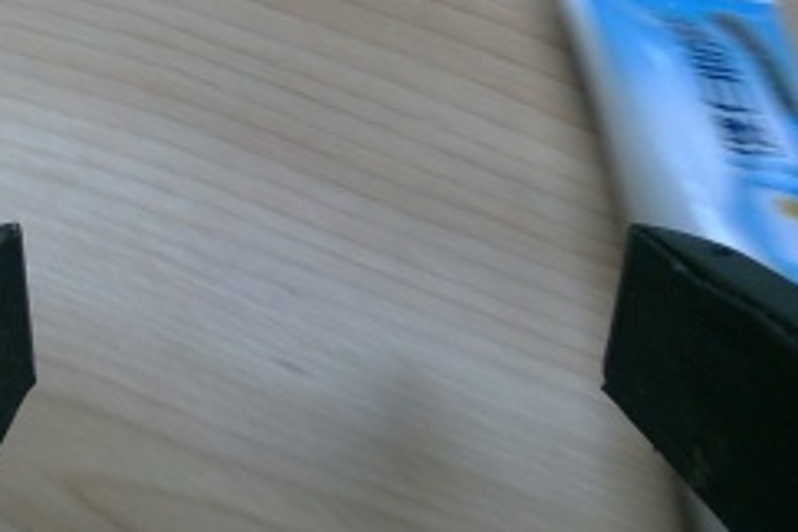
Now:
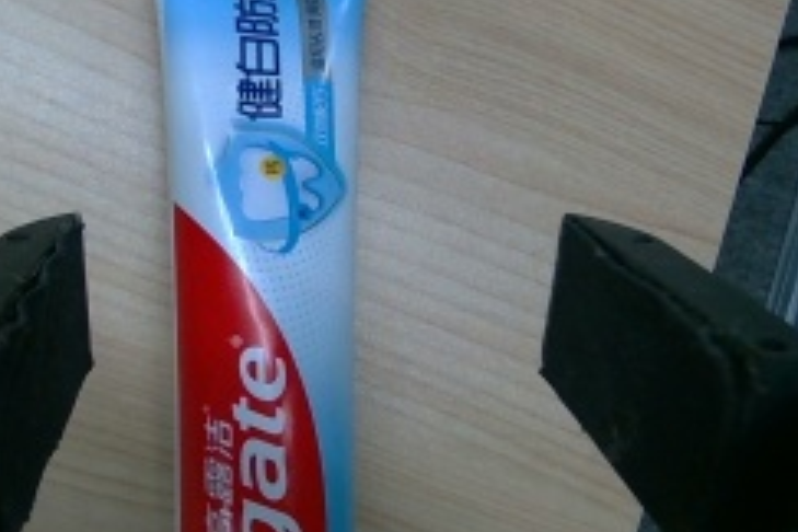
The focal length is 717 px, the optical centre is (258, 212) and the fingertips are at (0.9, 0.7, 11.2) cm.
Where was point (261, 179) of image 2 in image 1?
[786, 221]
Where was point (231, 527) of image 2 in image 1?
out of view
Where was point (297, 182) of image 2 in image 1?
out of view
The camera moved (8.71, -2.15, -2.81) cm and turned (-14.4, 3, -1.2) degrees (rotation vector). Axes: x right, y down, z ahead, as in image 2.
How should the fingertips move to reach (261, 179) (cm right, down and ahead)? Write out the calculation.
Match in image 1: (786, 221)
Lens distortion: small
With the camera's turn undone = (786, 221) rotated by (14.4, -3, 1.2) degrees = (745, 51)
Disparity in x = 745 - 261 = 484 px
Pixels from centre = 745 - 258 = 487 px
Depth = (focal length * move right - pixels from centre * move ahead) / disparity = (717 * 8.71 - 487 * (-2.81)) / 484 = (6245.07 - (-1368.47)) / 484 = 7613.54 / 484 = 15.7 cm
Right of the camera = (x - centre x) * depth / focal length = (261 - 258) * 15.7 / 717 = 0.1 cm
Down from the camera = (y - centre y) * depth / focal length = (179 - 212) * 15.7 / 717 = -0.7 cm
Offset = (right, down, depth) - fingertips = (0.1, -0.7, 15.7) - (0.9, 0.7, 11.2) = (-0.8, -1.4, 4.5) cm
If I closed now, would that point be between the fingertips? no
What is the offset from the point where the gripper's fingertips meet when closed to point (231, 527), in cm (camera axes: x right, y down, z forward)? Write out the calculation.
Match in image 1: out of view, so can't triangulate
Estimated depth ~ 14.6 cm
Right of the camera = (x - centre x) * depth / focal length = (231 - 258) * 14.6 / 717 = -0.5 cm
Down from the camera = (y - centre y) * depth / focal length = (527 - 212) * 14.6 / 717 = 6.4 cm
Offset = (right, down, depth) - fingertips = (-0.5, 6.4, 14.6) - (0.9, 0.7, 11.2) = (-1.4, 5.7, 3.4) cm
If I closed now, would that point be between the fingertips? no
